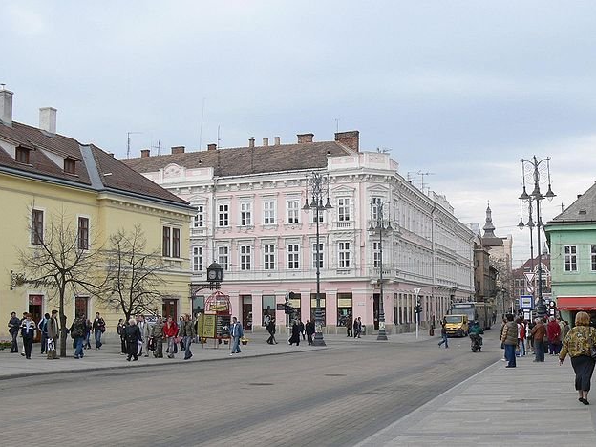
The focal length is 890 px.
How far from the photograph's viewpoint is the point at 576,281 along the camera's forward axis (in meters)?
64.7

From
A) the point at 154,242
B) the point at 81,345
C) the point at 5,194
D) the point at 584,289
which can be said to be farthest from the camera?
the point at 584,289

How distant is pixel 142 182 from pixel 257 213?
83.2 ft

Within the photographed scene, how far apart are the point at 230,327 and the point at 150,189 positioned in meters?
11.6

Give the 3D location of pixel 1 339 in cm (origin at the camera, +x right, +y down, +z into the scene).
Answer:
(-1353, 530, 4129)

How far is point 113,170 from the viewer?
5357 cm

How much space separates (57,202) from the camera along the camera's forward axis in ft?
150

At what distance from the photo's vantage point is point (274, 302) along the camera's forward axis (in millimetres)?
78194

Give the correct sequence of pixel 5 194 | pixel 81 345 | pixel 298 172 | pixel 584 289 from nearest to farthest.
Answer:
1. pixel 81 345
2. pixel 5 194
3. pixel 584 289
4. pixel 298 172

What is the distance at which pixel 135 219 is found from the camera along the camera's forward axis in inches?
2019

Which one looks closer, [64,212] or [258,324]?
[64,212]

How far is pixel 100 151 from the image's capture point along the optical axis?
55.5m

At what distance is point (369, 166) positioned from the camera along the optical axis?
74.6 metres

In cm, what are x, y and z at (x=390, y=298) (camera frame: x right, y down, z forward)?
(784, 638, 7570)

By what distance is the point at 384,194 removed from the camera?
75029mm

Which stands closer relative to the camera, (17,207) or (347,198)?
(17,207)

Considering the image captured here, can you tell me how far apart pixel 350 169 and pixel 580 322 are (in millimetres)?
59887

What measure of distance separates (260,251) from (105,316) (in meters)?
30.9

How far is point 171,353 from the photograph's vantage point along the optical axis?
118 feet

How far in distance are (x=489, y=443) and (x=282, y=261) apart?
67735mm

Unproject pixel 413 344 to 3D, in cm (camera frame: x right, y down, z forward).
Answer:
(745, 782, 5754)

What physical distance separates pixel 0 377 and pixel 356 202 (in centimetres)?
5282

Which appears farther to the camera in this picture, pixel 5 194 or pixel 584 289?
pixel 584 289
